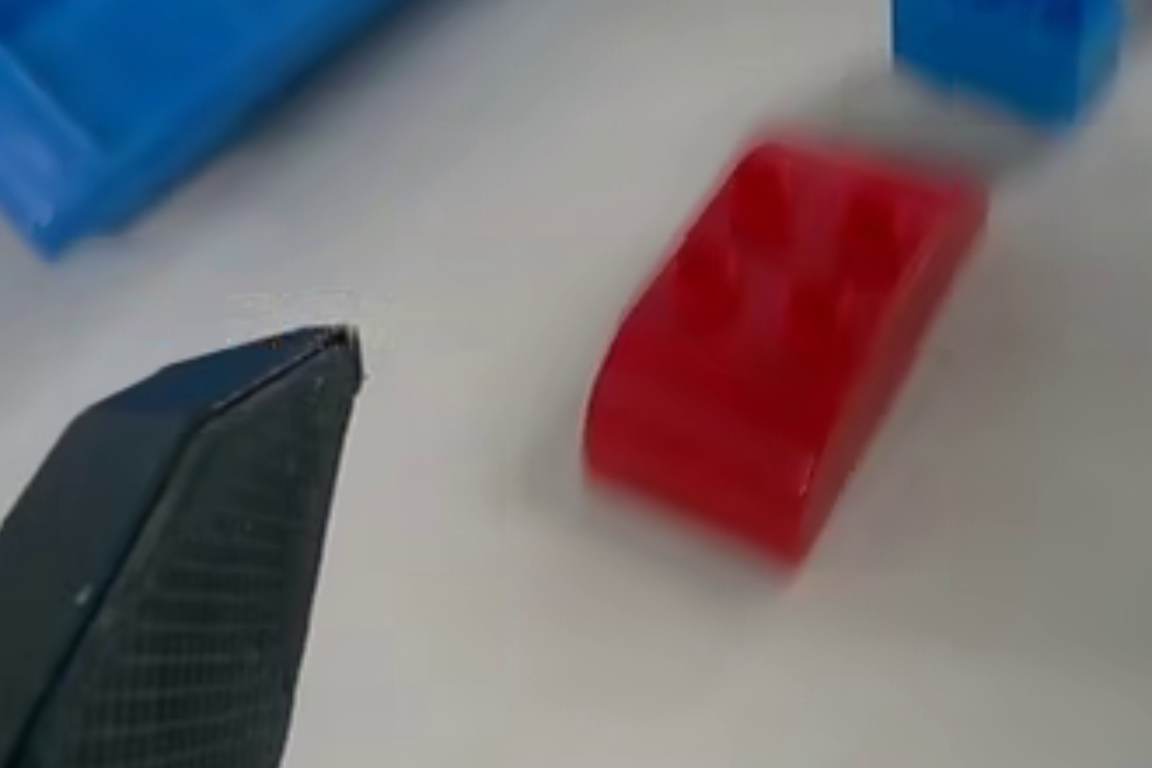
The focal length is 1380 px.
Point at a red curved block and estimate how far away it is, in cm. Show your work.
Position in the image: (755, 364)
Edges: (664, 268), (896, 389)
Apparent size = √((896 - 664)² + (389 - 268)²) = 262 px
Physical size ≈ 3.4 cm
Distance from the camera = focal length · physical size / apparent size = 1380 · 3.4 / 262 = 17.9 cm
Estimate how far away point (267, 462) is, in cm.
8.3
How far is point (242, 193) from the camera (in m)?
0.228
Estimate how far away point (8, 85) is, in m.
0.192
